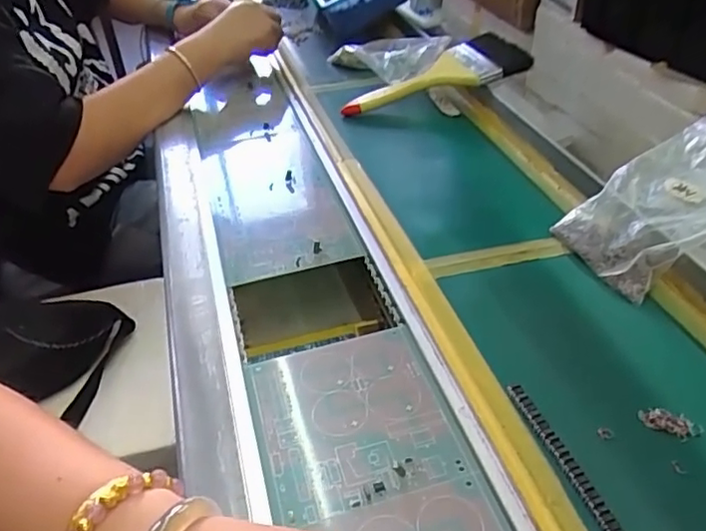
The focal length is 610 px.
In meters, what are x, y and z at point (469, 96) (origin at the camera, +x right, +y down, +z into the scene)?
(0.133, -0.194, 0.694)

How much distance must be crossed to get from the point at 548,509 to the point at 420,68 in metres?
0.573

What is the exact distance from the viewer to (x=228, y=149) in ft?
2.477

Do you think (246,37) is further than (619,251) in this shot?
Yes

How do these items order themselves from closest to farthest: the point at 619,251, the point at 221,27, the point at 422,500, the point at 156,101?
the point at 422,500
the point at 619,251
the point at 156,101
the point at 221,27

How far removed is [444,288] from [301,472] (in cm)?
18.4

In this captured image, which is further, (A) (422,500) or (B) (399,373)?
(B) (399,373)

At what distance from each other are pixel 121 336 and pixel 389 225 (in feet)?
1.320

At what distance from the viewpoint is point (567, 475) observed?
1.093 feet

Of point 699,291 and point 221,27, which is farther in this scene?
point 221,27

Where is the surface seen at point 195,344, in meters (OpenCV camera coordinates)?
(-0.113, 0.057, 0.434)

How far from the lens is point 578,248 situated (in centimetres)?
48.6

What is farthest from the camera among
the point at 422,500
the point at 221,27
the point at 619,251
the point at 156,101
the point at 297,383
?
the point at 221,27

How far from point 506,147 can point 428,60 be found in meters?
0.202

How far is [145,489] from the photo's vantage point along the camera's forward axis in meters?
0.270

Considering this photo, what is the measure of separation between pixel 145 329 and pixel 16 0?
520 mm

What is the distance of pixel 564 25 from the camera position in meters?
0.695

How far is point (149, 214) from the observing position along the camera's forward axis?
0.935 metres

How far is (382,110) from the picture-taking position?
2.305ft

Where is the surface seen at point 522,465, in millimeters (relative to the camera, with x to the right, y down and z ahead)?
(96, 113, 343)

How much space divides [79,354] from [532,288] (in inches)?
20.74

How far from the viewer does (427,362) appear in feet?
1.383

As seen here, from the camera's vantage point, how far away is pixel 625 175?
49.3cm
